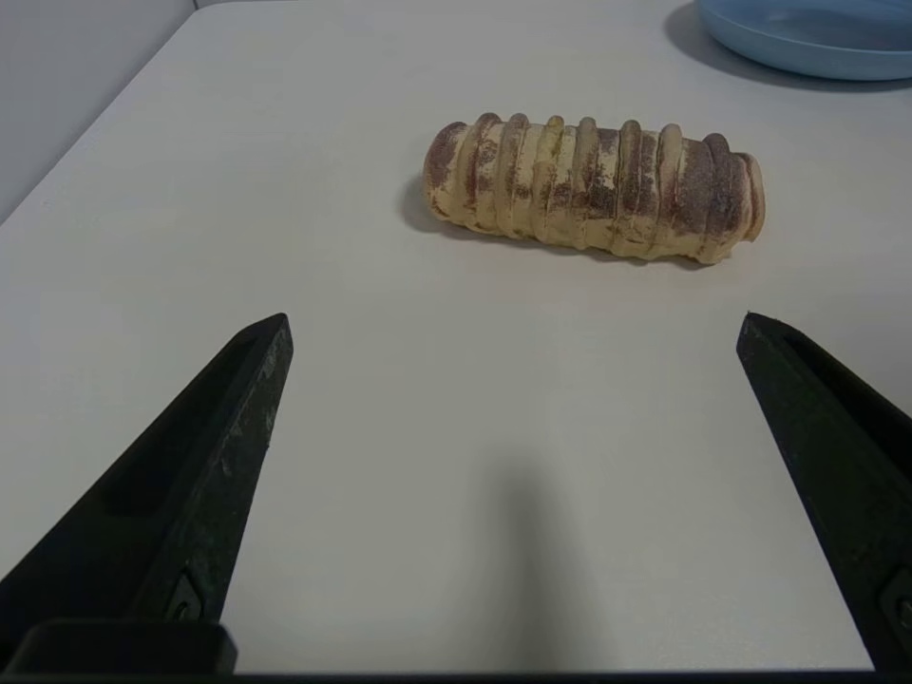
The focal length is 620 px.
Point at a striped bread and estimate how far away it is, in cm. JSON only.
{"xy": [594, 188], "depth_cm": 24.7}
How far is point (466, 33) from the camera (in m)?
0.459
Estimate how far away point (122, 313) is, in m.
0.257
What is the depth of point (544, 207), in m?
0.255
